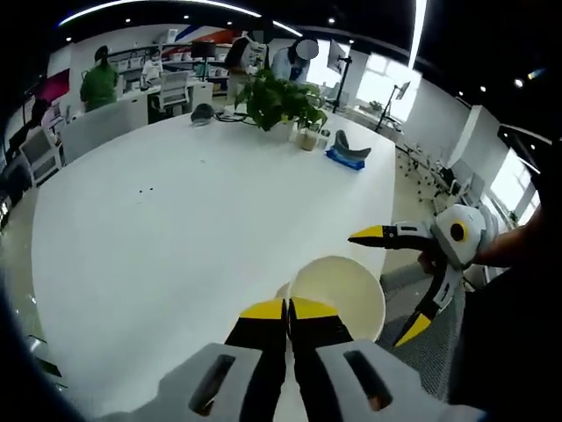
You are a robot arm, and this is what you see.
Operator: Please report how much more distance separates the camera from the surface at (343,57) than from the surface at (290,258).
Robot: 120.0 centimetres
